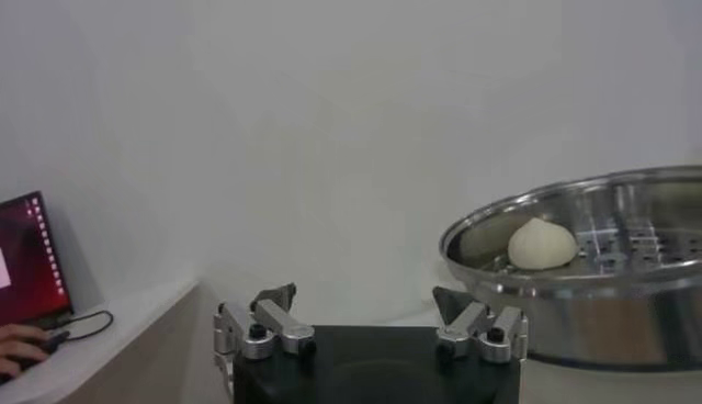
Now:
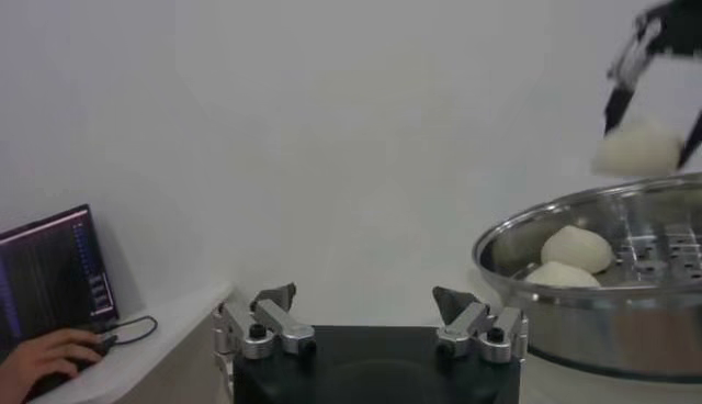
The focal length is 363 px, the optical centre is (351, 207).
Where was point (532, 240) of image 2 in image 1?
[500, 233]
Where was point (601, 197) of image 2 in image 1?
[566, 191]
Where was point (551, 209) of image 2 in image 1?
[519, 201]
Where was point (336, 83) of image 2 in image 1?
[307, 71]
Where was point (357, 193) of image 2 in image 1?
[328, 185]
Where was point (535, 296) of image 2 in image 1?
[500, 288]
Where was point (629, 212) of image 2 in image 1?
[592, 206]
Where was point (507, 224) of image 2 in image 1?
[475, 217]
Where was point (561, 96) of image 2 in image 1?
[532, 91]
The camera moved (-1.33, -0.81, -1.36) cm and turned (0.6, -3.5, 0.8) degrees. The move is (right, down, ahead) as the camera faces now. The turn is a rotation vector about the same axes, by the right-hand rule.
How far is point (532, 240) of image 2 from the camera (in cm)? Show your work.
In image 1: (500, 233)
Lens distortion: small
Corrected for the turn = (500, 233) rotated by (-0.6, 3.5, -0.8) degrees = (527, 235)
Shift in x = 527 - 532 = -5 px, too small to triangulate
Estimated depth ≈ 49.0 cm
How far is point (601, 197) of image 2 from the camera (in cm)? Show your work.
In image 1: (566, 191)
Lens distortion: small
Corrected for the turn = (566, 191) rotated by (-0.6, 3.5, -0.8) degrees = (597, 191)
Shift in y = 191 - 197 = -6 px, too small to triangulate
Estimated depth ≈ 47.1 cm
